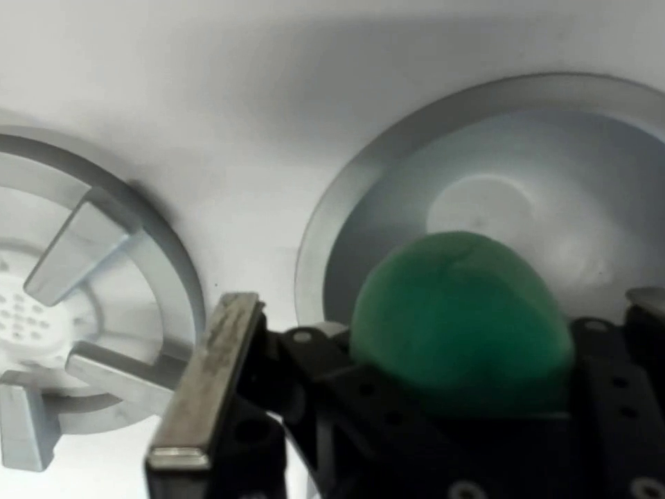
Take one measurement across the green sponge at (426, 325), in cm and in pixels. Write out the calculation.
Physical span ≈ 4.6 cm
Endpoints: (351, 325), (565, 325)
Span in the image = 565 − 351 = 214 px
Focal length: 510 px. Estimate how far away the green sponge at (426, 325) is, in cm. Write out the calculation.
Depth = focal length × physical span ÷ span in the image = 510 × 4.6 ÷ 214 = 11.0 cm
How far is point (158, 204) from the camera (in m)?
0.177
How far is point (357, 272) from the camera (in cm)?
18.5
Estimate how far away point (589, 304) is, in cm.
18.7
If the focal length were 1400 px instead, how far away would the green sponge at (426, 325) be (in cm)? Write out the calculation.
Depth = focal length × physical span ÷ span in the image = 1400 × 4.6 ÷ 214 = 30.1 cm
